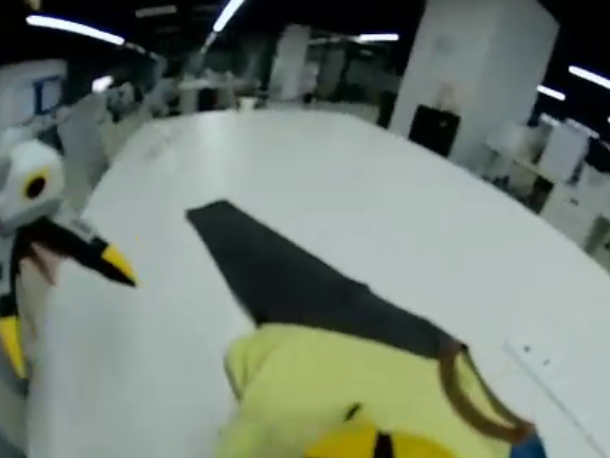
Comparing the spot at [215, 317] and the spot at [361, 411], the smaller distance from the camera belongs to the spot at [361, 411].
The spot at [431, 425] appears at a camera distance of 20.2 cm.
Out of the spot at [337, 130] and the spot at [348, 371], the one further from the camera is the spot at [337, 130].
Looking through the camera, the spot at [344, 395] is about 22.9 cm away.
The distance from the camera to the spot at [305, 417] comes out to 20.3 cm.
